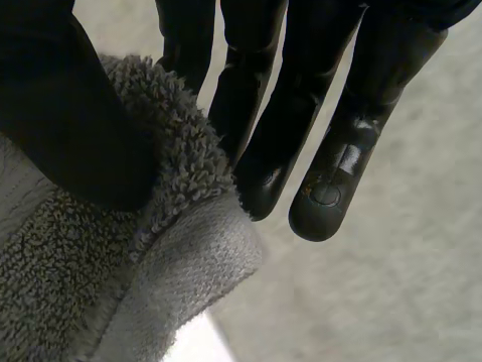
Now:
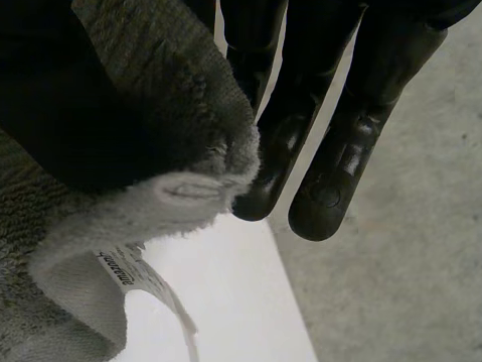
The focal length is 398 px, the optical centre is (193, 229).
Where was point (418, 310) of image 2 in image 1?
out of view
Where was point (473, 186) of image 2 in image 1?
[386, 320]
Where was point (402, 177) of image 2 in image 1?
[332, 318]
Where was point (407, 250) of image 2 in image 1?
out of view
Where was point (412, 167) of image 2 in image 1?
[337, 309]
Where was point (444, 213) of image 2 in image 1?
[371, 343]
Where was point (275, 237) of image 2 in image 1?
out of view
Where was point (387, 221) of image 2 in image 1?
[330, 353]
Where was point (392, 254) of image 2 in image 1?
out of view
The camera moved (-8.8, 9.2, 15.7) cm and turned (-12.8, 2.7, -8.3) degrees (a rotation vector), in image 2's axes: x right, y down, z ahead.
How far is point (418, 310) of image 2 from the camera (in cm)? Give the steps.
In image 1: out of view, so can't triangulate
Depth by eye ≈ 52.8 cm
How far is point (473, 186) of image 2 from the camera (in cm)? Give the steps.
In image 1: (386, 320)
Lens distortion: small
Corrected for the turn = (386, 320) rotated by (12.8, -2.7, 8.3) degrees = (350, 253)
Shift in x = 350 - 473 = -123 px
Pixels from centre = 350 - 193 = 157 px
Depth = (focal length * move right - pixels from centre * move ahead) / shift = (398 * (-8.8) - 157 * 15.7) / (-123) = (-3502.4 - 2464.9) / (-123) = -5967.3 / (-123) = 48.5 cm
